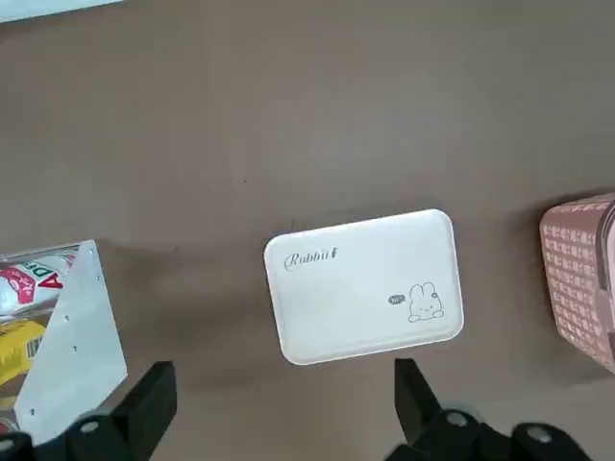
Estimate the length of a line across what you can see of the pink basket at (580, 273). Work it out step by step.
Physical span ≈ 22.4 cm
Edges: (577, 201), (577, 348)
Span in the image = 348 - 201 = 147 px
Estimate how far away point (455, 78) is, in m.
0.578
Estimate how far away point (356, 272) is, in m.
0.608
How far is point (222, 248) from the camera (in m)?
0.602
